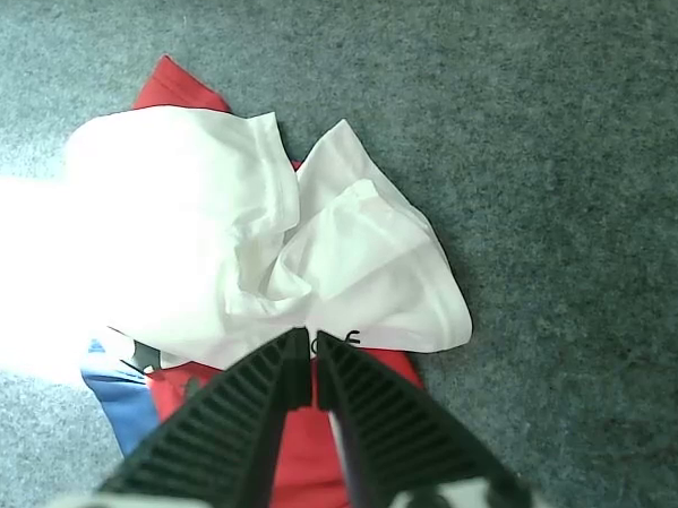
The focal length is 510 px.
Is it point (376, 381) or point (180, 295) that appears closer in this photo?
point (376, 381)

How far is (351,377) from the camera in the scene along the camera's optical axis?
0.11 metres

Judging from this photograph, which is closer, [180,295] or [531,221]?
[180,295]

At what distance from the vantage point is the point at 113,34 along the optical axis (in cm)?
38.5

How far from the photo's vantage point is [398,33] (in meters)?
0.35

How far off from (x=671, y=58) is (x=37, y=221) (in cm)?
43.4

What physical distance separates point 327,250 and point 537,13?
0.705 ft

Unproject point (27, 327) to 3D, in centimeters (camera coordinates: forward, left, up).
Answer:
(34.9, 21.2, -5.0)

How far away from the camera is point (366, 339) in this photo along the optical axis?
28.7 cm

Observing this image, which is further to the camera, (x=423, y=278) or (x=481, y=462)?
(x=423, y=278)

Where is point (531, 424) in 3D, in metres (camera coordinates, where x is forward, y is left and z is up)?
(0.290, -0.109, -0.097)

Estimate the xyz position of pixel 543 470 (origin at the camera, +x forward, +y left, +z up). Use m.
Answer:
(0.285, -0.114, -0.120)

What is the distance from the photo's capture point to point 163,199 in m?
0.29

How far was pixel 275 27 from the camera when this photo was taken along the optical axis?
36.5 cm

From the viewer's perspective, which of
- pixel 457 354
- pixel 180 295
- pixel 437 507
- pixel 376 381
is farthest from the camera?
pixel 457 354

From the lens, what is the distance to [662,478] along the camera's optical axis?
0.28m

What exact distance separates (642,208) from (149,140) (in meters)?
0.30

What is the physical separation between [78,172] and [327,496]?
0.785 feet

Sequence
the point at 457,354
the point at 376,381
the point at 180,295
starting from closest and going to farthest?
the point at 376,381
the point at 180,295
the point at 457,354

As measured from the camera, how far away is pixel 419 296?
0.935ft

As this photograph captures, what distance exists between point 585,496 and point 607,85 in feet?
0.80

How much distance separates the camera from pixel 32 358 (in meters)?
0.34

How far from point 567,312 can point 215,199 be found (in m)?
0.21
